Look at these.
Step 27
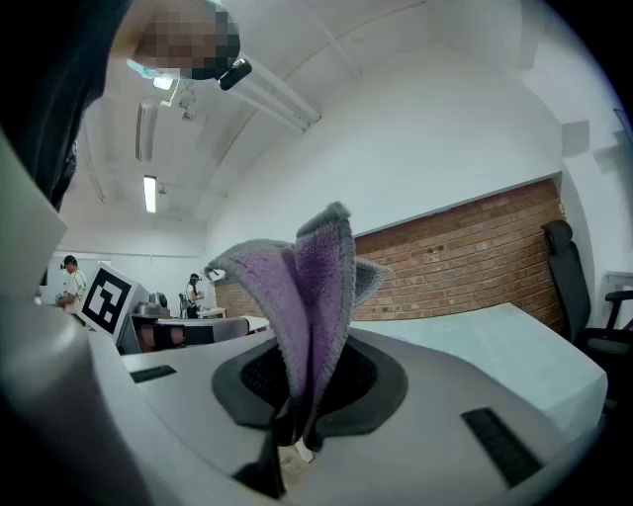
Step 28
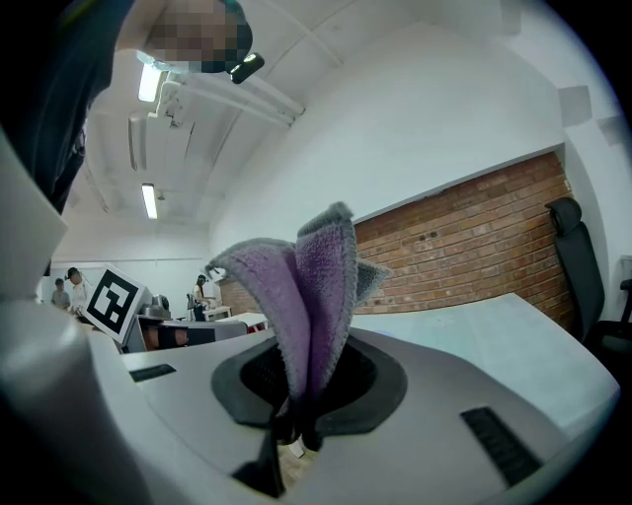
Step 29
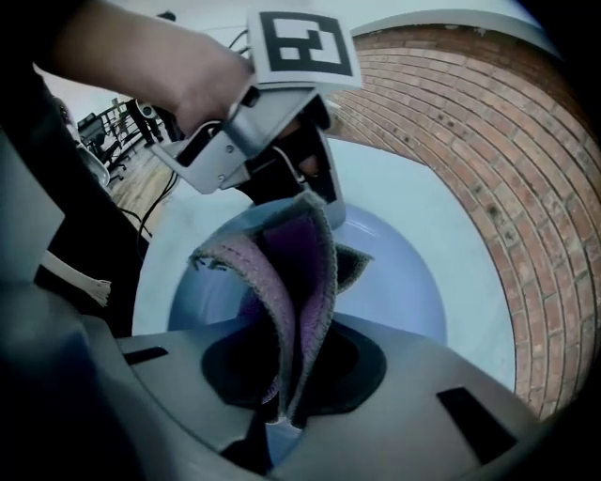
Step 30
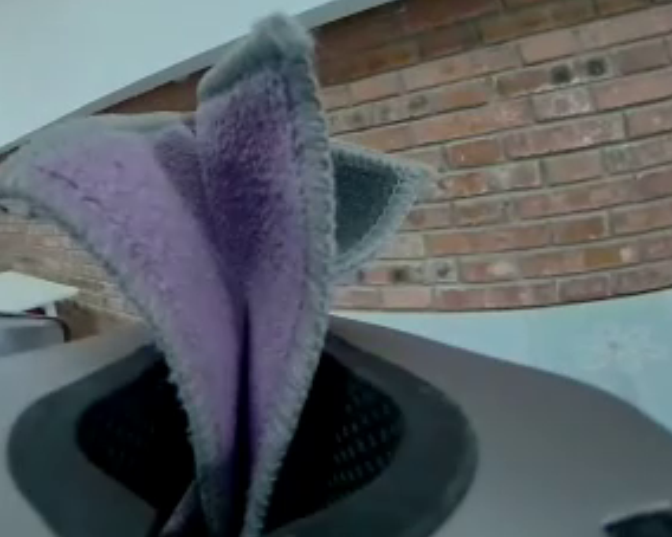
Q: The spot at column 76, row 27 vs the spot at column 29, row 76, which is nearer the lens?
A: the spot at column 76, row 27
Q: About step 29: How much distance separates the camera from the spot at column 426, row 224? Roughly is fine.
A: 0.23 m
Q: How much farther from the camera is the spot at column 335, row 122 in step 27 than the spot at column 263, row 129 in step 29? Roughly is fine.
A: 1.10 m
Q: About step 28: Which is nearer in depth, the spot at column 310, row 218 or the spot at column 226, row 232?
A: the spot at column 310, row 218
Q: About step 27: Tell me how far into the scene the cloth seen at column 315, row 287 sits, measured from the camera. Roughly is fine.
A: 0.08 m
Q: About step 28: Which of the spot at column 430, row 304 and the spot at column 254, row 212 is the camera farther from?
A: the spot at column 254, row 212
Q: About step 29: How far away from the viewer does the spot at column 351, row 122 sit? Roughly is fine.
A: 0.91 m
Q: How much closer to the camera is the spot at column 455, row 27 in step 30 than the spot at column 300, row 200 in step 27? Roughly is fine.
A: 0.77 m
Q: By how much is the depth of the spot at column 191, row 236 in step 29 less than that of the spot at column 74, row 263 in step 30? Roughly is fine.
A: 1.20 m
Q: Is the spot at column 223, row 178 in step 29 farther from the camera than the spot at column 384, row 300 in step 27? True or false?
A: false
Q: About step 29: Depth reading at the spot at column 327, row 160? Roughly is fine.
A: 0.09 m
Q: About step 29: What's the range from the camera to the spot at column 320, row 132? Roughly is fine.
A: 0.08 m
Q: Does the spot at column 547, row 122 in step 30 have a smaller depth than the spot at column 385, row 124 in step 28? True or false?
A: true
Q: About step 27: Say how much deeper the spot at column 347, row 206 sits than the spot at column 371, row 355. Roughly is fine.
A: 1.02 m
